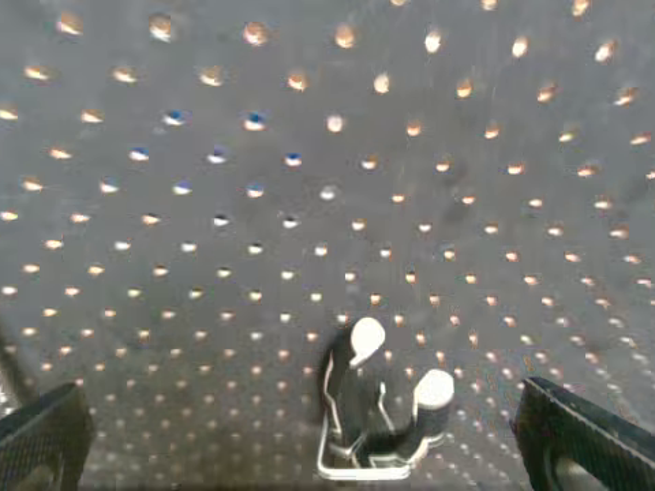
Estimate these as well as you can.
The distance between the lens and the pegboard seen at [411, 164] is 0.151 metres.
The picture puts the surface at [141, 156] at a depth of 0.140 metres.
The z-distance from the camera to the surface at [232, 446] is 0.261 metres.
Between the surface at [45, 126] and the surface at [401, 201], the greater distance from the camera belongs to the surface at [401, 201].
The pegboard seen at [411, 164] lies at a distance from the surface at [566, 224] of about 0.068 metres.
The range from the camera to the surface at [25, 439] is 0.076 metres.
